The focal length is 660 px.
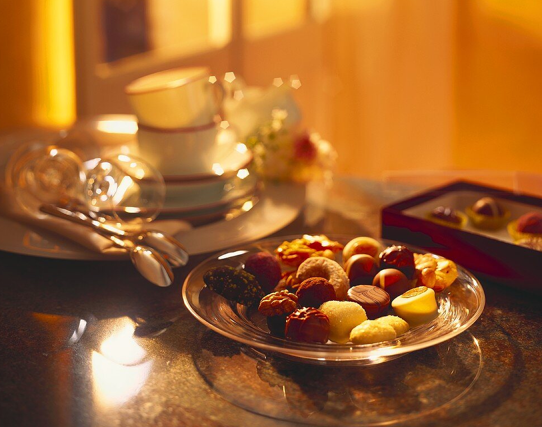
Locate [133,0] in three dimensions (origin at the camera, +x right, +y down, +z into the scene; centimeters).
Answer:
(-52, -80, 250)

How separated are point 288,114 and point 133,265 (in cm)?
49

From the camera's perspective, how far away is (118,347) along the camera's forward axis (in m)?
0.67

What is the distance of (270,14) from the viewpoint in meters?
3.09

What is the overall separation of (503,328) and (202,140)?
525 mm

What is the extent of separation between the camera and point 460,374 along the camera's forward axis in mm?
611

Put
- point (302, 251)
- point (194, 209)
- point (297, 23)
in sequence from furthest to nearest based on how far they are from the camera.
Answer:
1. point (297, 23)
2. point (194, 209)
3. point (302, 251)

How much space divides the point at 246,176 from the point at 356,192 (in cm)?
25

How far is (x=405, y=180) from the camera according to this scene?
1317 millimetres

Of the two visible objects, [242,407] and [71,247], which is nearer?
[242,407]

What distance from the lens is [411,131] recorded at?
9.31ft

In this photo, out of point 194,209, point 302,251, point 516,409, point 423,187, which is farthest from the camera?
point 423,187

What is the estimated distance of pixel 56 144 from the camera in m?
1.21

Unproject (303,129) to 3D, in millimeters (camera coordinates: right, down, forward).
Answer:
(63, -162, 1274)

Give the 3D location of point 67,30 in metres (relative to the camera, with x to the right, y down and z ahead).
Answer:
(-0.69, -0.62, 2.26)

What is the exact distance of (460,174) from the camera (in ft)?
4.14

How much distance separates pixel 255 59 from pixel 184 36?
370 millimetres

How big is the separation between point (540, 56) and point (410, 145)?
0.63 metres

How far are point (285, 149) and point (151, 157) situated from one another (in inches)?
11.0

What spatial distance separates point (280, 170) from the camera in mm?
1203

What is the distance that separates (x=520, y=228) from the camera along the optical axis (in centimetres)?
89

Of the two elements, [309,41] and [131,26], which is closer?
[131,26]
